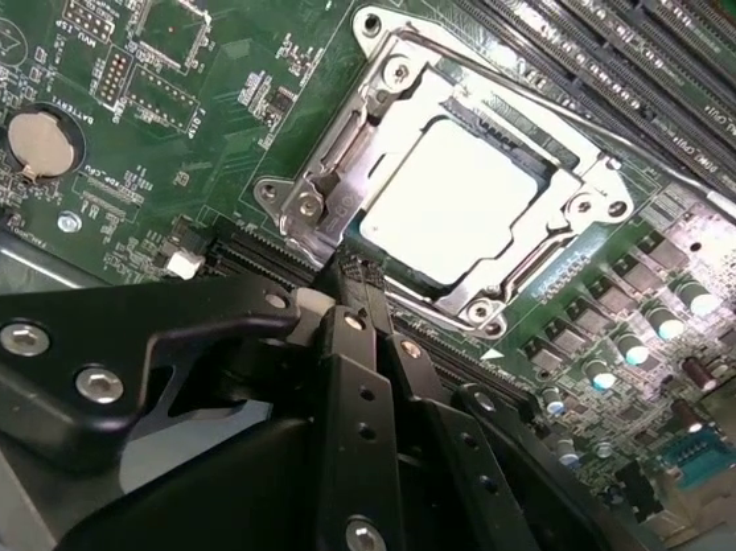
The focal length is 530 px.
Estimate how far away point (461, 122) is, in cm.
14.6
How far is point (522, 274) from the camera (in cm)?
17.2
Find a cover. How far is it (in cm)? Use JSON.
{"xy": [336, 160], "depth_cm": 15.4}
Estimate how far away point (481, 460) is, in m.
0.09
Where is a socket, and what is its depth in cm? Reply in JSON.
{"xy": [607, 213], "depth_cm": 16.1}
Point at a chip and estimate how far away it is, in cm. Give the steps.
Location: (456, 198)
Edge pixels: (411, 266), (491, 146)
Apparent size = sqrt((491 - 411)^2 + (266 - 146)^2) = 144 px
True size ≈ 4.3 cm
Distance = focal length * true size / apparent size = 530 * 4.3 / 144 = 15.8 cm
